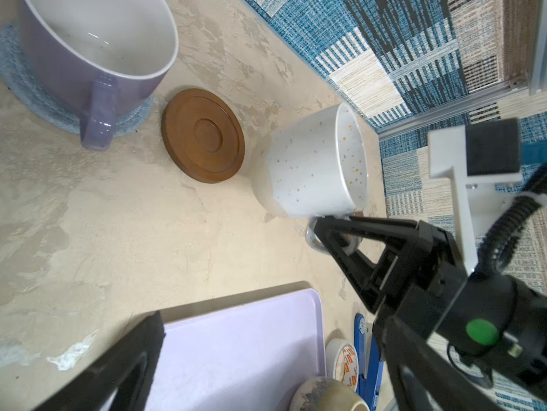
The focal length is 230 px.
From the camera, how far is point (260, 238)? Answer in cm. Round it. 33 cm.
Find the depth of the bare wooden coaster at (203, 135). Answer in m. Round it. Maybe 0.28 m.
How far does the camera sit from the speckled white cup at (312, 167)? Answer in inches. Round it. Depth: 7 in.
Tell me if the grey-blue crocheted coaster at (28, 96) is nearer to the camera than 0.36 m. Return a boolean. True
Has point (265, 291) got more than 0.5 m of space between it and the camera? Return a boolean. False
